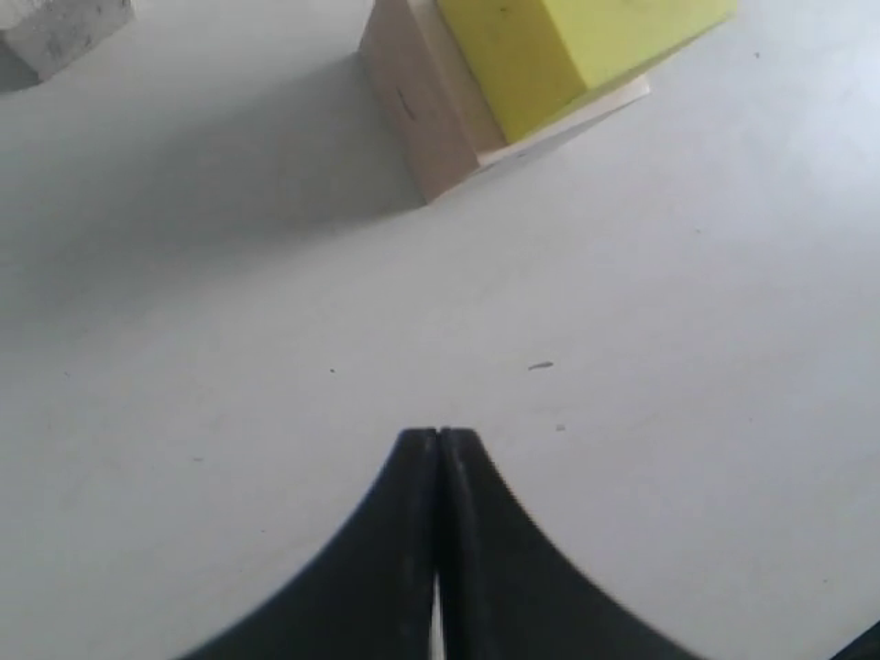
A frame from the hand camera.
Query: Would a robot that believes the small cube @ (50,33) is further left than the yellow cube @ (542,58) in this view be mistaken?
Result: No.
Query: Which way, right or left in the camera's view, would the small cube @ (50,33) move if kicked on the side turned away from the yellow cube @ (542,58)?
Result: Right.
